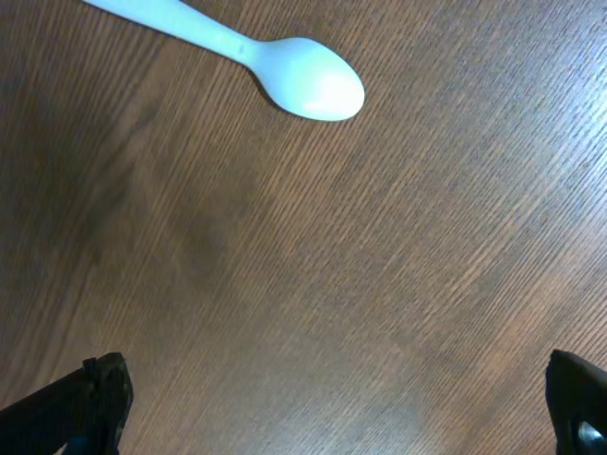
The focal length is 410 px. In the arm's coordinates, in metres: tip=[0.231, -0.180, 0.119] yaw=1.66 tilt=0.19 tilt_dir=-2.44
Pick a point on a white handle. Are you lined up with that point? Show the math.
White handle: at (232, 46)
Spot straight below the gripper: (356, 227)
Offset right in the image ≈ -0.061 m
Offset up in the image ≈ 0.089 m
Image right, in the arm's axes = (cos(yaw), sin(yaw)) = (cos(1.66), sin(1.66)) = (-0.089, 0.996)
Image up, in the arm's axes = (-sin(yaw), cos(yaw)) = (-0.996, -0.089)
Move = offset right × image right + offset up × image up = -0.061 × (-0.089, 0.996) + 0.089 × (-0.996, -0.089) = (-0.083, -0.069) m
Target = tip + move = (0.231, -0.180) + (-0.083, -0.069) = (0.148, -0.249) m
Distance to move = √((-0.083)² + (-0.069)²) = 0.108 m
Lined up (within 0.02 m)? 0.108 ≥ 0.02, so no
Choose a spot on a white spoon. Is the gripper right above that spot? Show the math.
White spoon: at (310, 81)
Spot straight below the gripper: (356, 227)
Offset right in the image ≈ -0.023 m
Offset up in the image ≈ 0.072 m
Image right, in the arm's axes = (cos(yaw), sin(yaw)) = (cos(1.66), sin(1.66)) = (-0.089, 0.996)
Image up, in the arm's axes = (-sin(yaw), cos(yaw)) = (-0.996, -0.089)
Move = offset right × image right + offset up × image up = -0.023 × (-0.089, 0.996) + 0.072 × (-0.996, -0.089) = (-0.070, -0.029) m
Target = tip + move = (0.231, -0.180) + (-0.070, -0.029) = (0.161, -0.209) m
Distance to move = √((-0.070)² + (-0.029)²) = 0.076 m
Lined up (within 0.02 m)? 0.076 ≥ 0.02, so no
